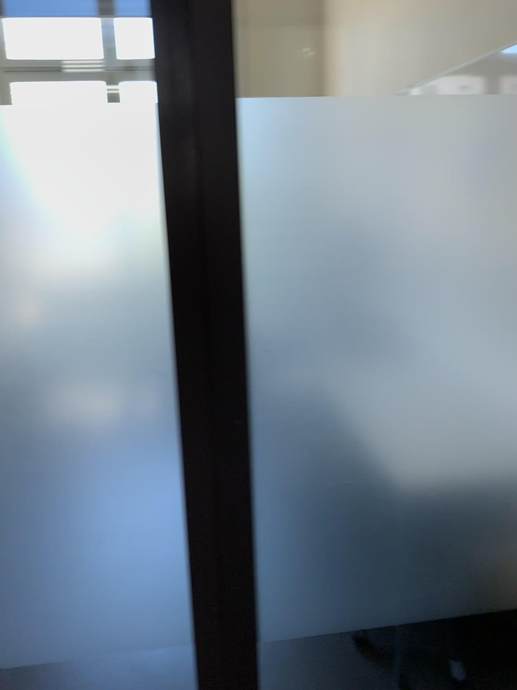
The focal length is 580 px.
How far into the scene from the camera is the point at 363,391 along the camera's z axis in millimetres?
1278

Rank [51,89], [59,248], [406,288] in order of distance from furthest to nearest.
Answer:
1. [406,288]
2. [59,248]
3. [51,89]

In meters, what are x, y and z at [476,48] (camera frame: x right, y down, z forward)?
(0.91, -1.20, 2.41)

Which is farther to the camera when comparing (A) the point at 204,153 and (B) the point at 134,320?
(B) the point at 134,320

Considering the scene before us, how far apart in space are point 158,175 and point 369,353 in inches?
22.6

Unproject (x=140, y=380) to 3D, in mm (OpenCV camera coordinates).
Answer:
(-251, 91, 1234)

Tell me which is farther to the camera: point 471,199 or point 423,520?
point 423,520

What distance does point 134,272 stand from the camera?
118cm

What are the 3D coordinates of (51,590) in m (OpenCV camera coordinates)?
(-0.47, 0.58, 1.33)

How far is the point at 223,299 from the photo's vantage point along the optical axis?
118 centimetres

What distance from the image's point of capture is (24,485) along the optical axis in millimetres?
1263

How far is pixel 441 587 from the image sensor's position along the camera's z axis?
1.43 metres

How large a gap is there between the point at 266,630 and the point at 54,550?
0.54m

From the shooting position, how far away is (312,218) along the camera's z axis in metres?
1.18

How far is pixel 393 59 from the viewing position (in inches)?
129

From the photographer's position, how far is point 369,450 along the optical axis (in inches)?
51.7

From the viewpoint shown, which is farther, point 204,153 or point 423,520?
point 423,520

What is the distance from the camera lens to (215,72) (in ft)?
3.49

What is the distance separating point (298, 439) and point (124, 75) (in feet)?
2.68

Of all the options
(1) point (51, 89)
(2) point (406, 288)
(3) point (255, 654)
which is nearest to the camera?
(1) point (51, 89)

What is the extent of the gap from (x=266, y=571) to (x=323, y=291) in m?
0.67

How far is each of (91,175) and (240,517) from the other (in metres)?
0.79

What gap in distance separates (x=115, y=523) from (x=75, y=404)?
298 mm
